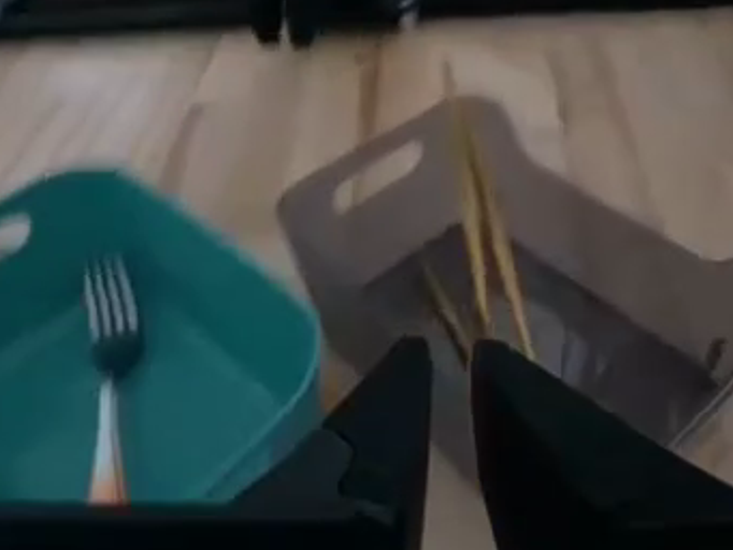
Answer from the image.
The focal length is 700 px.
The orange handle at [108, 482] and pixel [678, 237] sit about 321 millimeters from each other.
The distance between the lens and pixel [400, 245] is 400 millimeters.
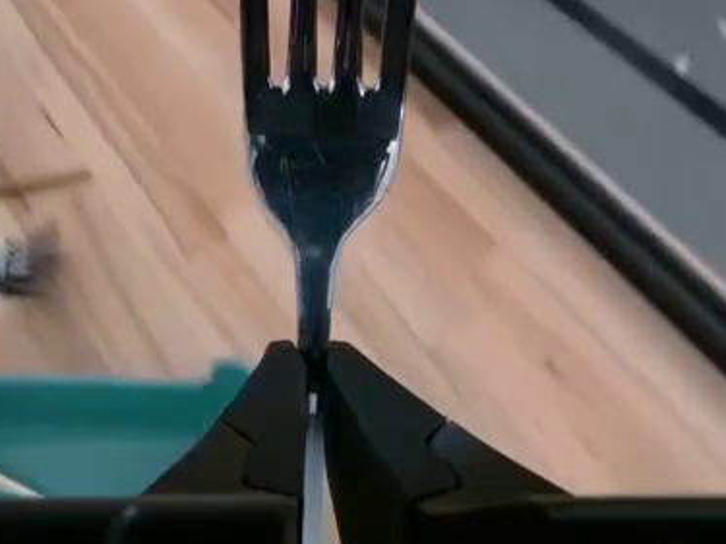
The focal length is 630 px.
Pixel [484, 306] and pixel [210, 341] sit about 144 millimeters from each other.
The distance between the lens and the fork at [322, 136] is 98 millimeters.
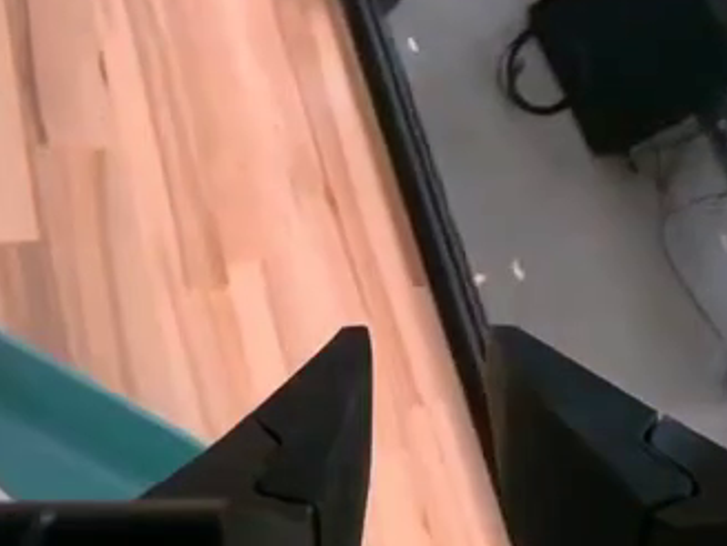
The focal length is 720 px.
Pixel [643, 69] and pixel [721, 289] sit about 993 millimeters from each other.
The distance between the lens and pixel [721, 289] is 2731 millimeters.
